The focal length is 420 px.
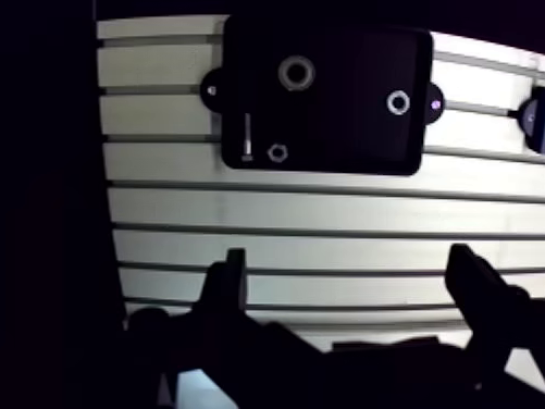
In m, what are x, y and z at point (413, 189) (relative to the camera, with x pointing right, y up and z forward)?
(0.153, 0.016, 0.435)

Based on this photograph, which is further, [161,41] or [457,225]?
[457,225]

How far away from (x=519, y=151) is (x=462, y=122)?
8.5 centimetres

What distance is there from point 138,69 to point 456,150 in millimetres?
343

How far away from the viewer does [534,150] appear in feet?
1.315

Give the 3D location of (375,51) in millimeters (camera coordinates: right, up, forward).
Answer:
(100, 148, 376)

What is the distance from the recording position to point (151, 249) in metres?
0.458

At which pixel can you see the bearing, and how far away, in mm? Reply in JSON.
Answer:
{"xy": [296, 73], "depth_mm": 381}

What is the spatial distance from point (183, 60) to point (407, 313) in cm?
39.5

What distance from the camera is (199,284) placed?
0.474 metres

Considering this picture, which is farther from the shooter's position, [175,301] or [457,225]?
[175,301]

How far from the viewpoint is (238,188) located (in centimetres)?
43.5

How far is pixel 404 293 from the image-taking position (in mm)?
482

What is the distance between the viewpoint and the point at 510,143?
0.412m

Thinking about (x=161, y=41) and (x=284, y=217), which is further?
(x=284, y=217)

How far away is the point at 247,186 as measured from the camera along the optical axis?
43.4 centimetres

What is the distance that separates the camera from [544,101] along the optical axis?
1.230 feet

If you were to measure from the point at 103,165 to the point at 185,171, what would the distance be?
3.63 inches
